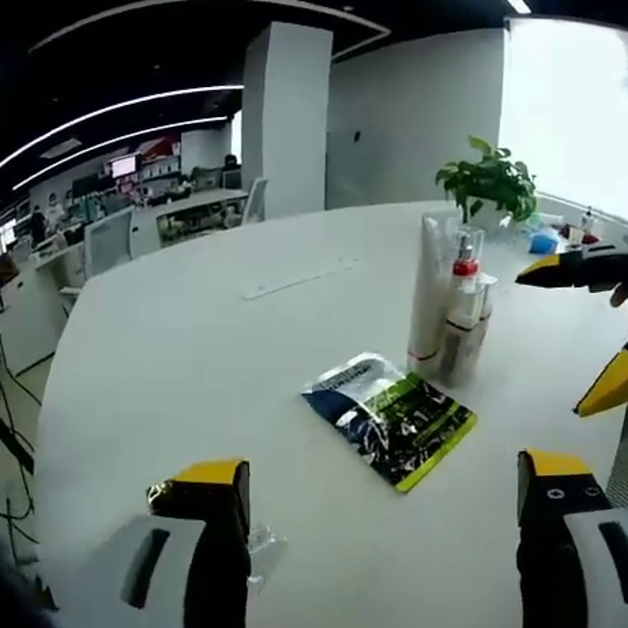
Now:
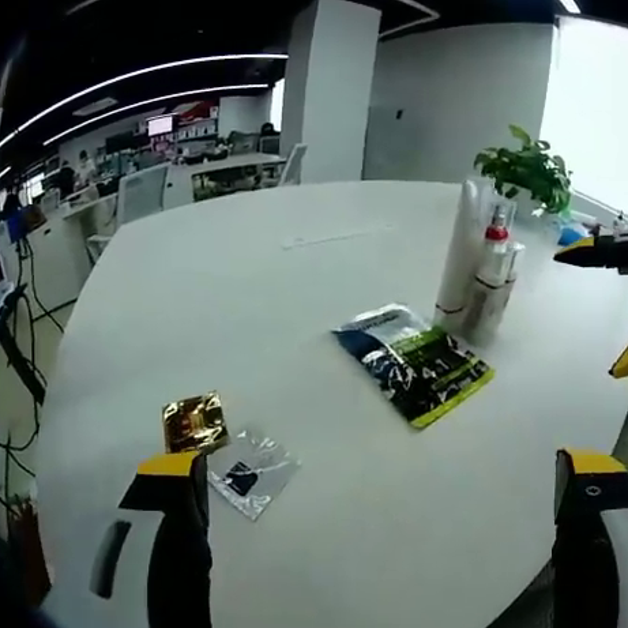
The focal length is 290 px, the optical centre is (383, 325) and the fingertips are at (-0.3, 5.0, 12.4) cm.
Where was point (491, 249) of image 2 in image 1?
[460, 288]
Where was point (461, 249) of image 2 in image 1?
[428, 293]
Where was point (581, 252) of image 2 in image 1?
[546, 272]
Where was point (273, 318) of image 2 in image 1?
[241, 381]
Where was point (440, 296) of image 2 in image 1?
[411, 342]
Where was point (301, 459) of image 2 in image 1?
[287, 536]
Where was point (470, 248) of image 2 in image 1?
[438, 290]
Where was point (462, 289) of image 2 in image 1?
[434, 333]
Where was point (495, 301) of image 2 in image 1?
[470, 342]
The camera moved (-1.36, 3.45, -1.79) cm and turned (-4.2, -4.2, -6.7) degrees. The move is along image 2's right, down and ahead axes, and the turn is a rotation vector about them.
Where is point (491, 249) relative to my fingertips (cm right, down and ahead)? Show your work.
Same point in image 1: (460, 288)
Lens distortion: too large to triangulate
Depth ≈ 27.7 cm
Right of the camera ≈ 11.1 cm
Down from the camera ≈ -7.8 cm
Offset = (right, down, depth) − fingertips = (11.1, -7.8, 27.7) − (-0.3, 5.0, 12.4) = (11.4, -12.8, 15.3) cm
Would closing now pinch that exact spot? no
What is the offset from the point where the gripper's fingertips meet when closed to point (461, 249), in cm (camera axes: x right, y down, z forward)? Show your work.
Same point in image 1: (428, 293)
Lens distortion: too large to triangulate
Depth ≈ 28.0 cm
Right of the camera ≈ 7.9 cm
Down from the camera ≈ -7.7 cm
Offset = (right, down, depth) − fingertips = (7.9, -7.7, 28.0) − (-0.3, 5.0, 12.4) = (8.2, -12.7, 15.6) cm
Would closing now pinch that exact spot? no
